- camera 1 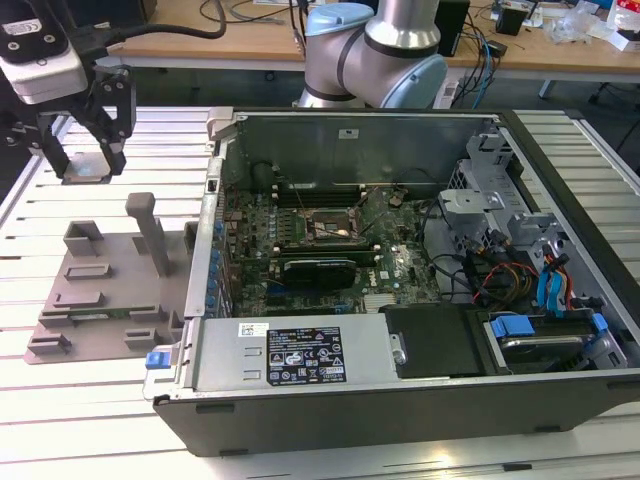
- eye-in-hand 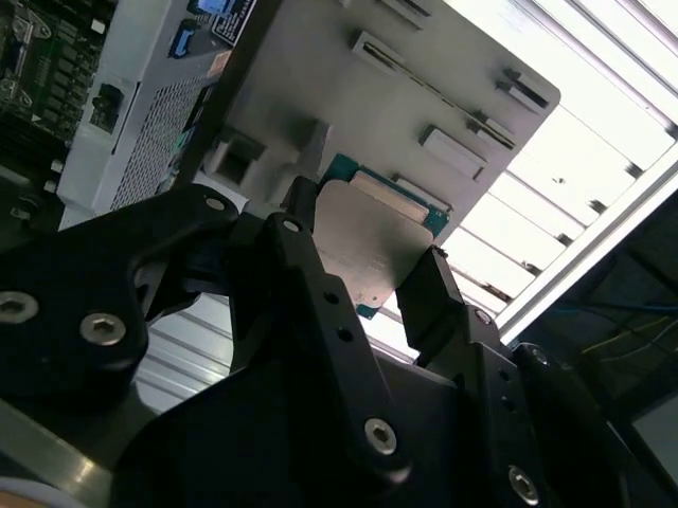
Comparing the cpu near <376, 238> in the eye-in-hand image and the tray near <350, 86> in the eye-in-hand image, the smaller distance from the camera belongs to the cpu.
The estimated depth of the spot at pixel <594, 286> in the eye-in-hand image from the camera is 130.0 cm.
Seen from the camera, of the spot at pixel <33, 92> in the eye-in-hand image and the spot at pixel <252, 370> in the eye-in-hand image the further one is the spot at pixel <33, 92> in the eye-in-hand image.
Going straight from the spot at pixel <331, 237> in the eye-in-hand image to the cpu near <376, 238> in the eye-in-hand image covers 1.5 cm.
